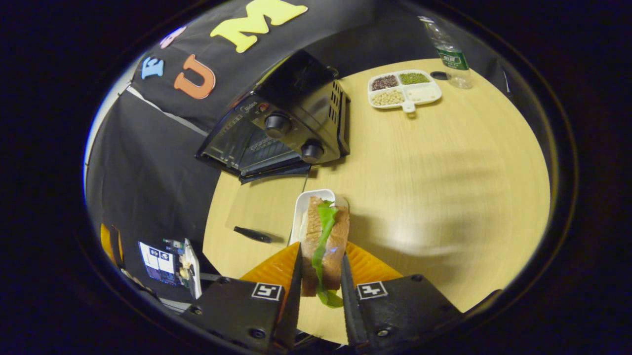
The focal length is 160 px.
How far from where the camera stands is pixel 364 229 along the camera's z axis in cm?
21.1

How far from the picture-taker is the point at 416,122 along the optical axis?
21.7cm

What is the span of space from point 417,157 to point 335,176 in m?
0.147

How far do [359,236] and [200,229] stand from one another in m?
1.256

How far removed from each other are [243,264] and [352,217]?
37.3 cm

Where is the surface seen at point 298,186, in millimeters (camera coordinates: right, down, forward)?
(-41, 14, 340)

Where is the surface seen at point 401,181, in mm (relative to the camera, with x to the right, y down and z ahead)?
(121, 2, 205)

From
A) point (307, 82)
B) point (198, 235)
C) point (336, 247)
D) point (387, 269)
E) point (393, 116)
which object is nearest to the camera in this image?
point (387, 269)

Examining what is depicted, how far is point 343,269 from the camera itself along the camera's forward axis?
0.295ft

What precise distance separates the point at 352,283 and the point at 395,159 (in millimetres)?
212

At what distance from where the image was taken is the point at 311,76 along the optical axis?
0.217 meters

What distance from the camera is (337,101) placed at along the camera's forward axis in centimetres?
27.3

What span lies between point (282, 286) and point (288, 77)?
255 mm

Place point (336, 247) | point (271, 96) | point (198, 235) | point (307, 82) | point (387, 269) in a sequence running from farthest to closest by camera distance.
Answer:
point (198, 235) > point (307, 82) > point (271, 96) > point (336, 247) > point (387, 269)

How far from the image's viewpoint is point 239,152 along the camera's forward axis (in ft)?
1.360

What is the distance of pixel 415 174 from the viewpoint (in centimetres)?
19.4

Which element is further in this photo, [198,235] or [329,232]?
[198,235]

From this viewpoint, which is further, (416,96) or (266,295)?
(416,96)

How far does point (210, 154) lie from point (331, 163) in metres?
0.313

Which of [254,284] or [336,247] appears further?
[336,247]

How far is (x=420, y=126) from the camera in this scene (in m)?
0.211

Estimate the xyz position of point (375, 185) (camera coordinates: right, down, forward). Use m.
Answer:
(0.088, 0.009, 0.229)

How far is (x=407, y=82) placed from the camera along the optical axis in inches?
9.16
